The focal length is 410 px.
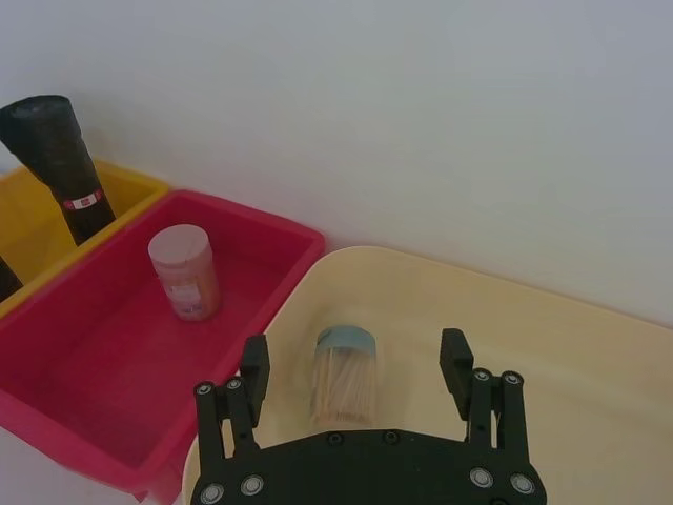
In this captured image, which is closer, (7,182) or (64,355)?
(64,355)

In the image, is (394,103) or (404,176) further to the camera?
(404,176)

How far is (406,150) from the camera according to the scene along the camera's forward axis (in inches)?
12.18

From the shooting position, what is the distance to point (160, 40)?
0.34 meters

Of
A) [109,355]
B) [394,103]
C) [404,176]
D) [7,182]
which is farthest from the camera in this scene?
[7,182]

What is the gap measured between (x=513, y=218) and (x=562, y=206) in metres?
0.03

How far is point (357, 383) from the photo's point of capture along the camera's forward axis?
31.8 centimetres

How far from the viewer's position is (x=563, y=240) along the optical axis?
30.1 cm

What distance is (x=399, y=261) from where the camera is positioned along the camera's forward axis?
0.35m

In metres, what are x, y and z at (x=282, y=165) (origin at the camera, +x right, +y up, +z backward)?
(-0.049, 0.077, -0.365)

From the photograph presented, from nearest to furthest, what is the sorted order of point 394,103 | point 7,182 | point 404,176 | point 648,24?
point 648,24
point 394,103
point 404,176
point 7,182

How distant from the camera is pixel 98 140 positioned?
445 mm

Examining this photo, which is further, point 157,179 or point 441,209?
point 157,179

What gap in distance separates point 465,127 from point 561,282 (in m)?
0.15

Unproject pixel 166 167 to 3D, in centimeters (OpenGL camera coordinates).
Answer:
(-17.8, 8.8, -42.8)

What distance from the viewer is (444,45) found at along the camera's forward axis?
0.25m

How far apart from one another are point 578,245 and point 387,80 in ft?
0.60

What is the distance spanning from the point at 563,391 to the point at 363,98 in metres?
0.29

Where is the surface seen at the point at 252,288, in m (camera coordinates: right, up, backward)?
(-0.085, -0.036, -0.413)

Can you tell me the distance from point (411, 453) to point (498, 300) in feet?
0.85

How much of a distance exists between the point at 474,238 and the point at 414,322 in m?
0.10

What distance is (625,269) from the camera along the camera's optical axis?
0.971 feet

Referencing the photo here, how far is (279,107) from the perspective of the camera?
331 mm
